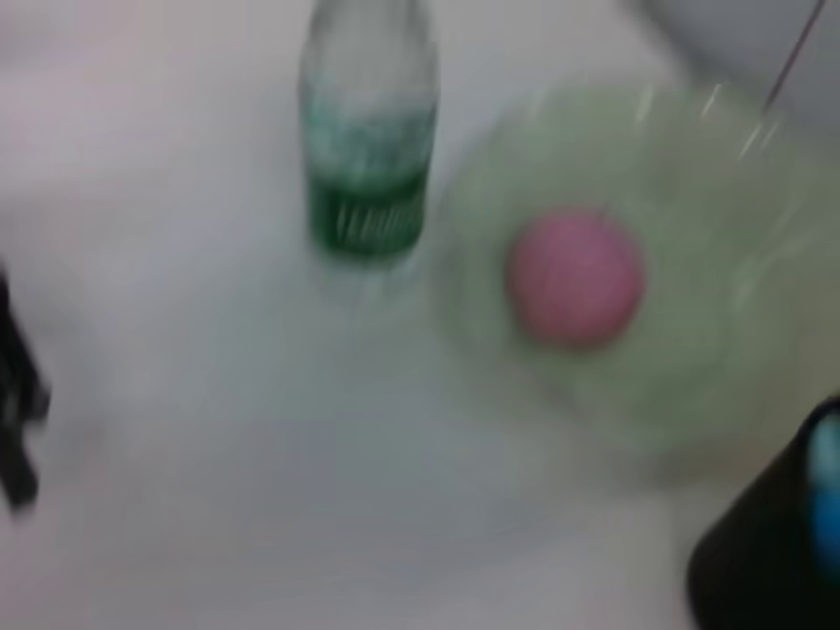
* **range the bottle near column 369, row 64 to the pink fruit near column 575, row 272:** 12.7 cm
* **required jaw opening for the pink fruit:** 6.1 cm
